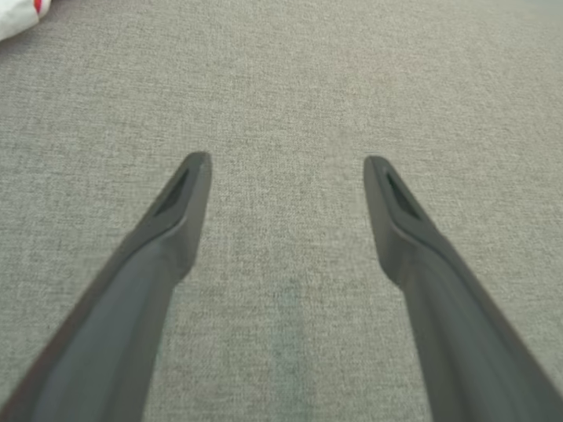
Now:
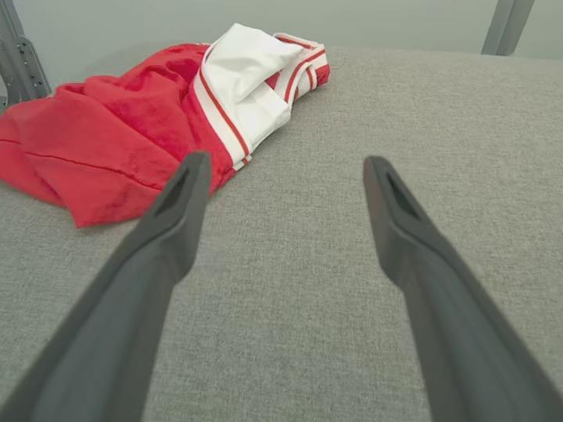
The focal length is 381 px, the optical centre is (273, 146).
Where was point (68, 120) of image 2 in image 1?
out of view
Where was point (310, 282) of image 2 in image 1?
[7, 316]
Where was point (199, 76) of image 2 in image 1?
out of view
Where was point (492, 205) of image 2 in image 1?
[326, 166]
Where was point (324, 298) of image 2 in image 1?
[27, 343]
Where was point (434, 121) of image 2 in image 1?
[274, 38]
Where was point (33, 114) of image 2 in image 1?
out of view
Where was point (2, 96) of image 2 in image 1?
out of view
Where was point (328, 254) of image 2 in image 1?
[53, 260]
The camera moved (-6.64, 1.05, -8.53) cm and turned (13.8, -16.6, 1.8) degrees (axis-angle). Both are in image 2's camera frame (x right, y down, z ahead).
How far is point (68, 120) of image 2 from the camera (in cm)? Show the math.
Same point in image 1: out of view, so can't triangulate
Estimated depth ≈ 24.4 cm
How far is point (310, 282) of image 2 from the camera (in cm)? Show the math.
Same point in image 1: (7, 316)
Lens distortion: too large to triangulate
Estimated depth ≈ 20.3 cm
